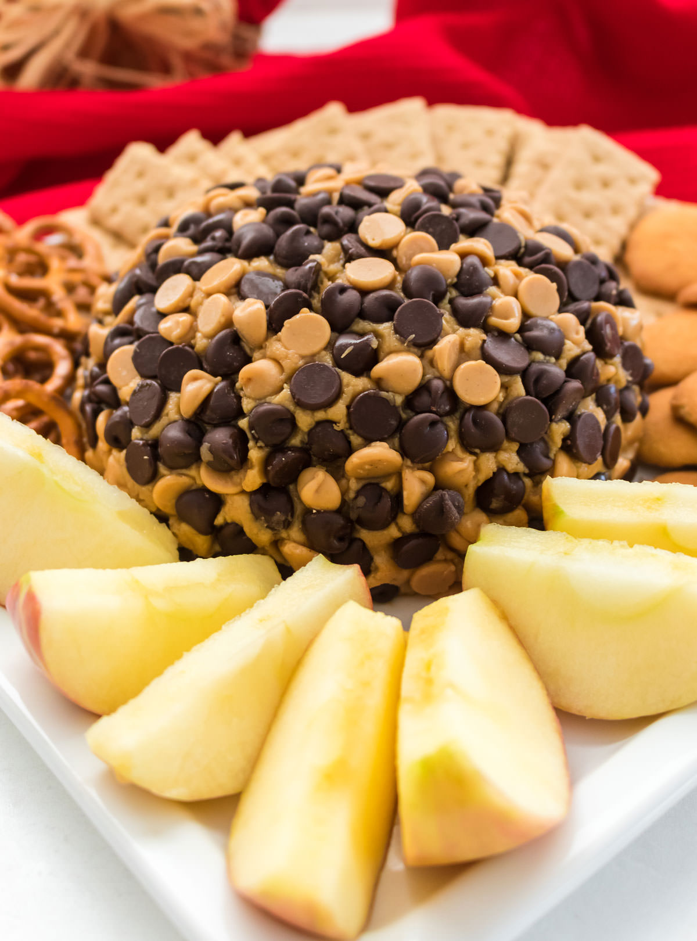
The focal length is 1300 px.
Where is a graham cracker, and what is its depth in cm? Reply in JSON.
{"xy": [596, 189], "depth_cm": 40.6}
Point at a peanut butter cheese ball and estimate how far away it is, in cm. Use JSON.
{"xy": [361, 373], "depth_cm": 27.9}
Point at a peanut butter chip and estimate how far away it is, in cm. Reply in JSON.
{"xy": [373, 461], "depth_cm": 27.5}
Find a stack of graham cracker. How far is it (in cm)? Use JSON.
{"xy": [399, 145], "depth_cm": 42.3}
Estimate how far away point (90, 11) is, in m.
0.501
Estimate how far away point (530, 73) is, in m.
0.536
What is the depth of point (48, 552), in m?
0.269
